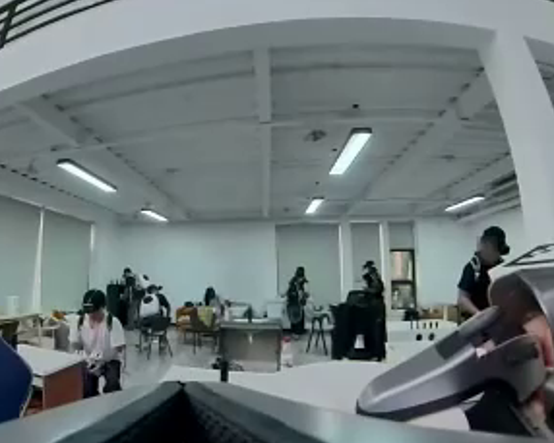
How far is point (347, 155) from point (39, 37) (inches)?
116.7 in
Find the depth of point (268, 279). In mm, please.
5084 mm
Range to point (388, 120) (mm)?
2757 mm
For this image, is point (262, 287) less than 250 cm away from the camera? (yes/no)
no
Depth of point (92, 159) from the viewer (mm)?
3055 mm
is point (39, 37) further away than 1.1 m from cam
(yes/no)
yes
